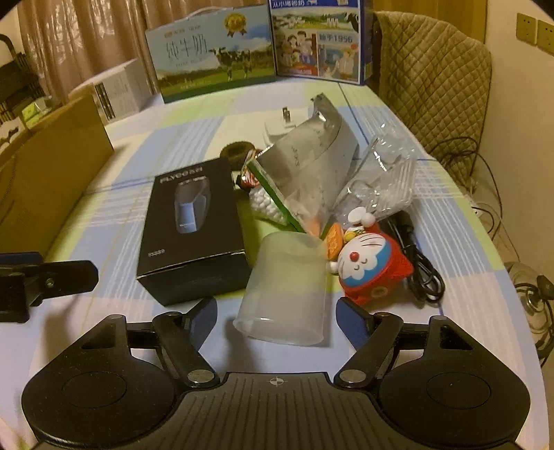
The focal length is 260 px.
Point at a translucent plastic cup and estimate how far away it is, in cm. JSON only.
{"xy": [287, 294], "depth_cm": 14.8}
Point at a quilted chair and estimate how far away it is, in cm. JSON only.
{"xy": [433, 76], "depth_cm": 50.8}
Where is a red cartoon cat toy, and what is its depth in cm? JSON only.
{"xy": [371, 267], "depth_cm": 14.8}
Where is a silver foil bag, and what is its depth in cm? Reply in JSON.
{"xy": [312, 166], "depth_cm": 20.5}
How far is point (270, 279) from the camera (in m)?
0.147
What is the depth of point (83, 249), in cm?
24.4
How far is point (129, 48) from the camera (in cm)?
105.4
